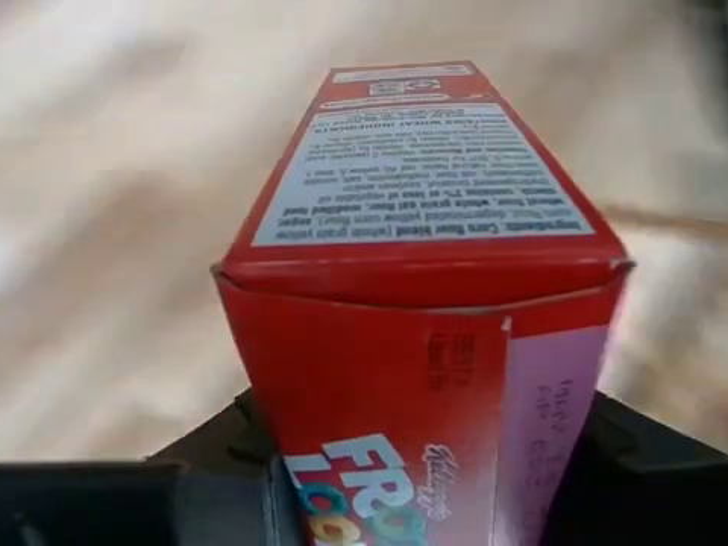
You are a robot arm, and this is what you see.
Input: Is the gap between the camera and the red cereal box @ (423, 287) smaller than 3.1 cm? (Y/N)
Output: N
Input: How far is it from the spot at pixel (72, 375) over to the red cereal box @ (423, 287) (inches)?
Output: 11.6
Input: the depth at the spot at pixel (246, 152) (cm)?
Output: 30.6
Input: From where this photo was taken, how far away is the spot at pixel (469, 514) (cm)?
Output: 6.7
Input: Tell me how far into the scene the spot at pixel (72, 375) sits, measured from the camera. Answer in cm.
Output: 28.0
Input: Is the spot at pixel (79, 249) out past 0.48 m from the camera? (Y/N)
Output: N
